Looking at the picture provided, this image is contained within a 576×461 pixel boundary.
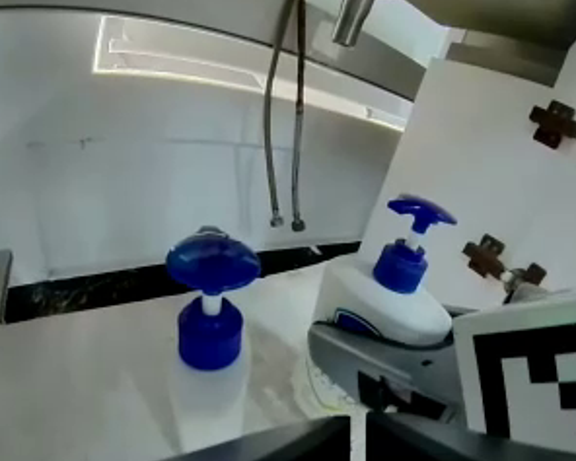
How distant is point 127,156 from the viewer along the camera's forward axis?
458mm

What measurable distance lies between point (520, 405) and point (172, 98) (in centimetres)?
52.9

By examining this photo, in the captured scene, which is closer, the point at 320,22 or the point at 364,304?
the point at 364,304

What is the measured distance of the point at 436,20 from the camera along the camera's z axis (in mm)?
427

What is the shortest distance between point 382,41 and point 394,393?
2.027 feet

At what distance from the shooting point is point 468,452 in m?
0.052

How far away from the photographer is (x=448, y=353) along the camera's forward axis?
0.118m

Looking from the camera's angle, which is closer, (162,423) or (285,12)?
(162,423)

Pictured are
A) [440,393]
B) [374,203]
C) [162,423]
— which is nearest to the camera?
[440,393]

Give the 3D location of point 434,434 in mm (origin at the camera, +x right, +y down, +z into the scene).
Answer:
(42, 61, 67)

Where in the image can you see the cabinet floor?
[30,376]

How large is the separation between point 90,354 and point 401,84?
0.705m

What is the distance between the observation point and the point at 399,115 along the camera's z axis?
2.265ft

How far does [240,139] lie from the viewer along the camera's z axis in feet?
1.770

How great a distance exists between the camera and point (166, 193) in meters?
0.521

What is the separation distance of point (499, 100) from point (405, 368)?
0.347 metres

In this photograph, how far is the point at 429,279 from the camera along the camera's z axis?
14.97 inches

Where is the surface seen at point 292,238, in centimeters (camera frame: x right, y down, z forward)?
(1.1, 1.9, 72.5)
